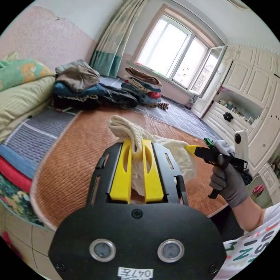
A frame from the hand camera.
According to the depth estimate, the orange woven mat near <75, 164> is 0.271m from the camera.
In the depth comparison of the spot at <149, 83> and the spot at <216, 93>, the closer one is the spot at <149, 83>.
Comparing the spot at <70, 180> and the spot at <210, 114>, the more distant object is the spot at <210, 114>.
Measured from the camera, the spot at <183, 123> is 1.406m away.
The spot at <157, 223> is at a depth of 0.042m.
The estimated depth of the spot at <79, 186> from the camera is 0.226m.
